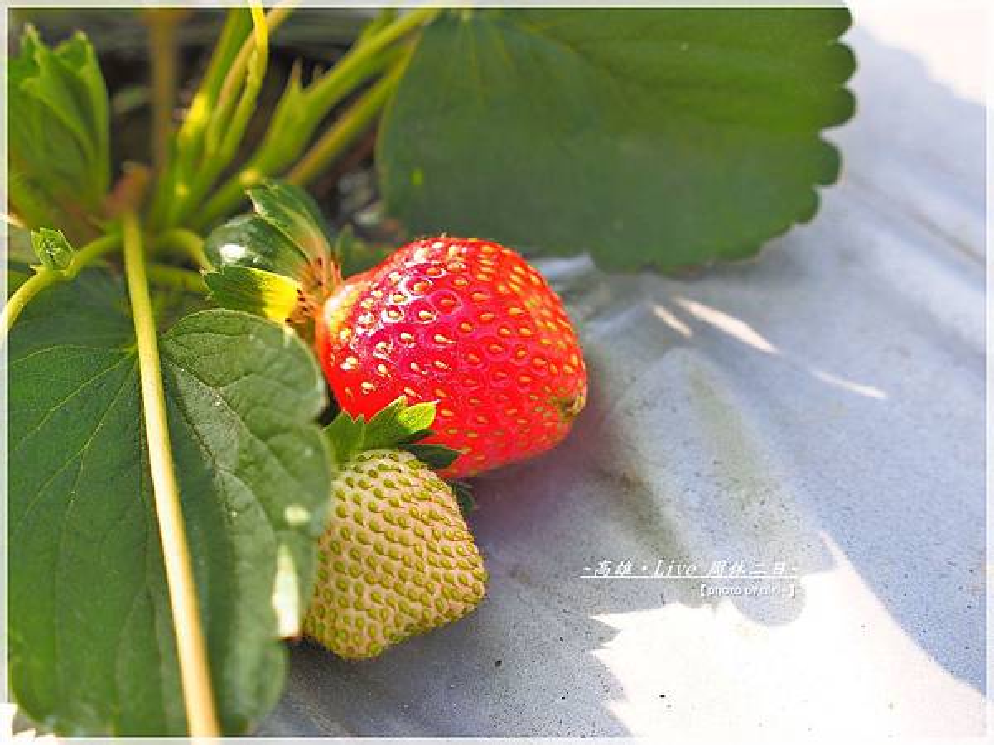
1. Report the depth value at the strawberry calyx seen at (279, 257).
Estimated at 27.3cm.
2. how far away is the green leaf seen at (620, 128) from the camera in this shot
That's 32.3cm.
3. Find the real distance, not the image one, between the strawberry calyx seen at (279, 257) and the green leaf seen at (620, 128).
Close to 7.7cm.
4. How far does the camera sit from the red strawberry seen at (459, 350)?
Looks like 26.5cm.
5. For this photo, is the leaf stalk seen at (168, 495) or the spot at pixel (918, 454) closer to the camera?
The leaf stalk seen at (168, 495) is closest.
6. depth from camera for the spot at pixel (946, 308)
Its depth is about 32.3cm.
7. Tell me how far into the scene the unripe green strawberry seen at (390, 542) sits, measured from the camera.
Estimated at 25.2cm.
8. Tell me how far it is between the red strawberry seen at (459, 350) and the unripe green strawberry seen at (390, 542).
3.0cm or so.
